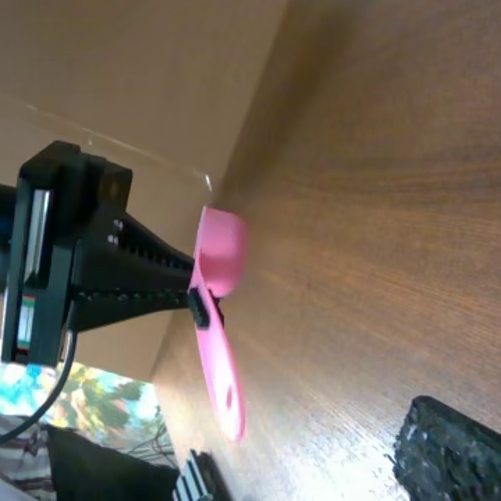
**Question:** How far off is the pink scoop from whoever took this picture, in m? Digits only.
**Answer:** 0.212

**Question:** What lateral offset do the fingertips have to make up to be aligned with the pink scoop, in m? Digits only. Count right as positive.
**Answer:** 0.013

